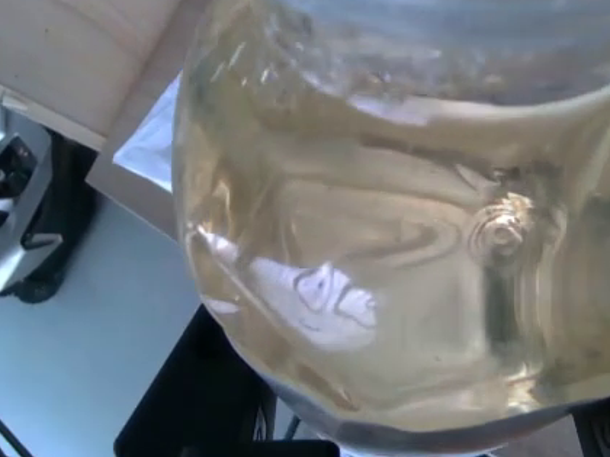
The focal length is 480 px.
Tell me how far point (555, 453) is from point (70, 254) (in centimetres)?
162.6

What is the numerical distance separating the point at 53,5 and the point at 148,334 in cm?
101.7

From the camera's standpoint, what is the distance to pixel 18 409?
1582 millimetres

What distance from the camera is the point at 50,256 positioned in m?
1.556

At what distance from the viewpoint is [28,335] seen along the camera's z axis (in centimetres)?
167.6

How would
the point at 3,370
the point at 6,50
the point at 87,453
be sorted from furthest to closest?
the point at 3,370 > the point at 87,453 > the point at 6,50

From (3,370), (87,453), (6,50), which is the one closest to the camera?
(6,50)

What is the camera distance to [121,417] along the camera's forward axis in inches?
54.14

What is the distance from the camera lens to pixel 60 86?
2.052 ft

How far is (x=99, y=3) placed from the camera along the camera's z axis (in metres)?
0.610

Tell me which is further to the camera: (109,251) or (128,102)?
(109,251)

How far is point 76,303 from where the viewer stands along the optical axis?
1.612 meters

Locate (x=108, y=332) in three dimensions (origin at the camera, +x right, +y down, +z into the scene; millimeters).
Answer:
(-581, 315, 1499)

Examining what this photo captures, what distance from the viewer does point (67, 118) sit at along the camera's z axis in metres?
0.648

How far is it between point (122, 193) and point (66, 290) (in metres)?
1.188

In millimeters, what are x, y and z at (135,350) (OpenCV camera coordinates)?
(-477, 351, 1423)

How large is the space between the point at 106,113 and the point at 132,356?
93.8 centimetres

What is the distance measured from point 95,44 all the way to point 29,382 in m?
1.346

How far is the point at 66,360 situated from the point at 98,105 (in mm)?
1151

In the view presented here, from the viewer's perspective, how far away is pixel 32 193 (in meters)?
1.529

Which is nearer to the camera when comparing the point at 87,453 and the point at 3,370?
the point at 87,453

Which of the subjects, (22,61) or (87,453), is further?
(87,453)

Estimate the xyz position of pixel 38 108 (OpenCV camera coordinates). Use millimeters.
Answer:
(-319, -146, 623)
